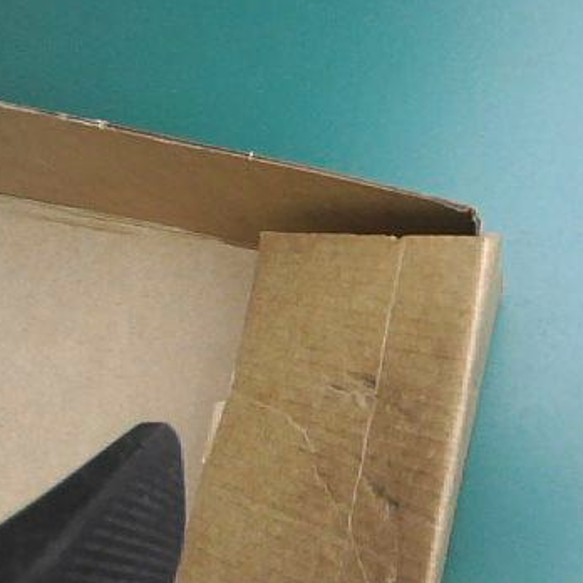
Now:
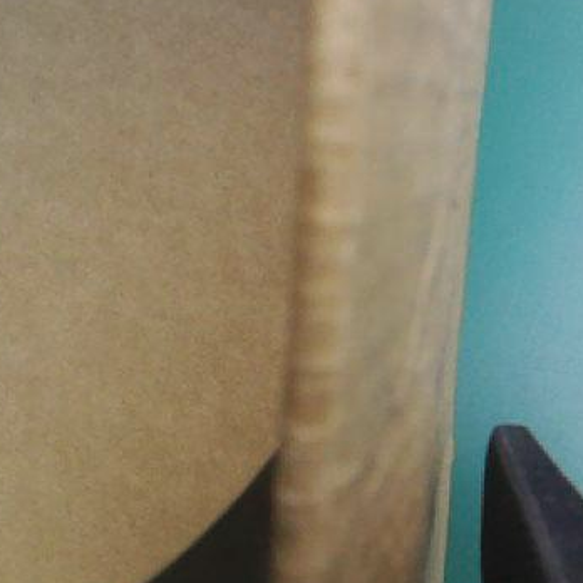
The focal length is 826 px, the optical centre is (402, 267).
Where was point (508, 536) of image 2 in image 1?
on the gripper
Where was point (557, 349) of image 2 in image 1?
out of view
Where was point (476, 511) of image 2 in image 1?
[506, 403]
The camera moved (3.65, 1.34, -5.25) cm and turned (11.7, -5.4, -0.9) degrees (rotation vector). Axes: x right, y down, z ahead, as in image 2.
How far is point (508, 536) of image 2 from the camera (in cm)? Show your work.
Same point in image 1: it moves with the camera, so can't triangulate
Depth by eye: about 10.0 cm
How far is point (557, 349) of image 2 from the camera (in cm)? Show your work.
Same point in image 1: out of view, so can't triangulate
Depth by eye: about 37.0 cm
